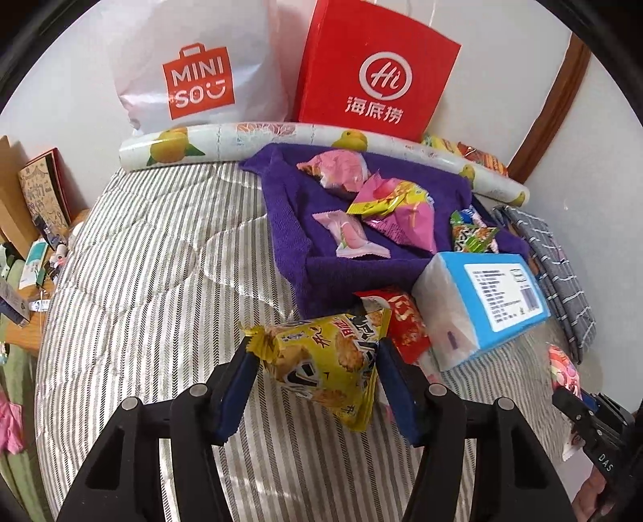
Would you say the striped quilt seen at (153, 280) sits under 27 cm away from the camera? Yes
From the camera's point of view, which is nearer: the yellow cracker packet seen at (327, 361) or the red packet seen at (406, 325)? The yellow cracker packet
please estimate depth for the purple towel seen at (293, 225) Approx. 19.0 cm
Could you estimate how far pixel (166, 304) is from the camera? Approx. 17.4 cm
